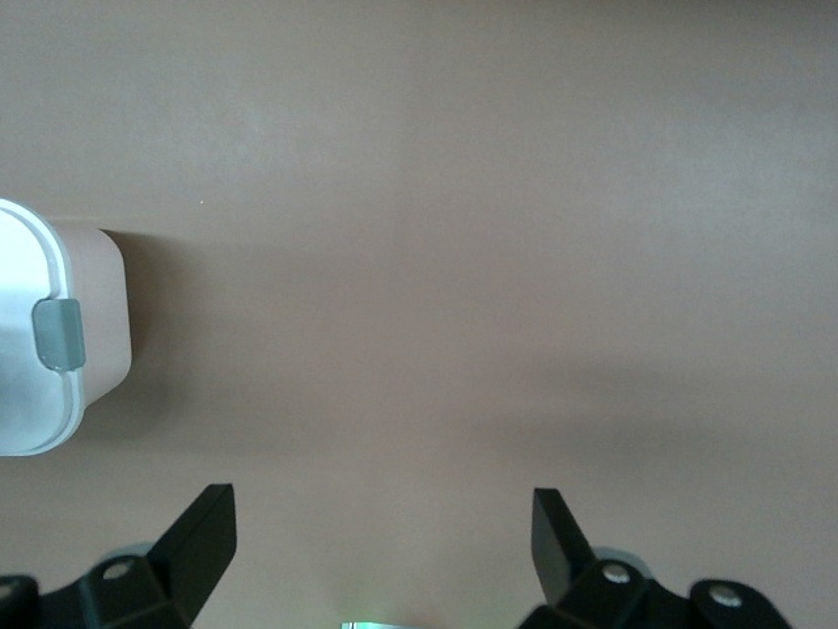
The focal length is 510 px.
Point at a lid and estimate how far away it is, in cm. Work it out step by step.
Position in the image: (42, 343)
Opposite edges: (42, 219), (42, 451)
Size in pixels = 451 - 219 = 232 px
Actual size ≈ 21.3 cm
Distance from the camera = focal length × actual size / size in pixels = 510 × 21.3 / 232 = 46.8 cm
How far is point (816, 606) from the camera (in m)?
0.665
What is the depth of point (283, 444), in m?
0.628
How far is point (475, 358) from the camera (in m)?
0.606
